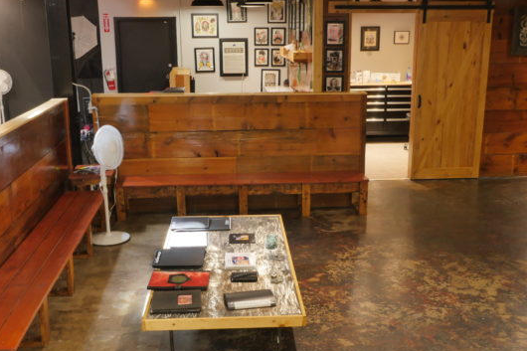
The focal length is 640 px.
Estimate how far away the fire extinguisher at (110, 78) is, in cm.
1221.7
